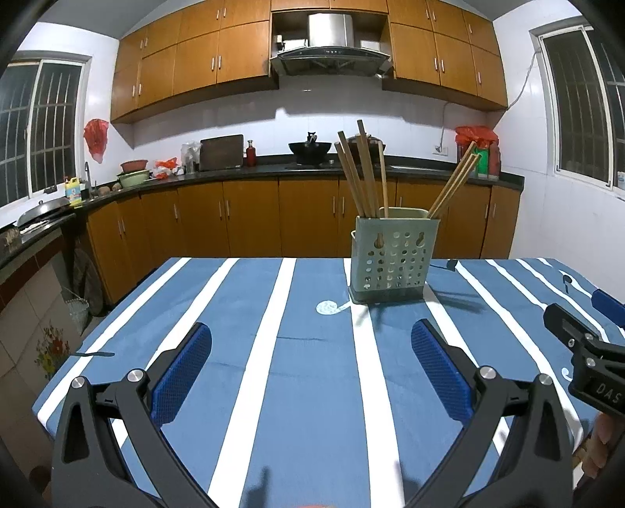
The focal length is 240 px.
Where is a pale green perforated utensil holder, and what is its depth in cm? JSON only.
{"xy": [391, 251], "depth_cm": 34.1}
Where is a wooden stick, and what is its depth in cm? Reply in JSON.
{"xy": [337, 145], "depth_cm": 25.2}
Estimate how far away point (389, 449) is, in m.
0.153
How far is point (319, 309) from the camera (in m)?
0.364
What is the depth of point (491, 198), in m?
1.395
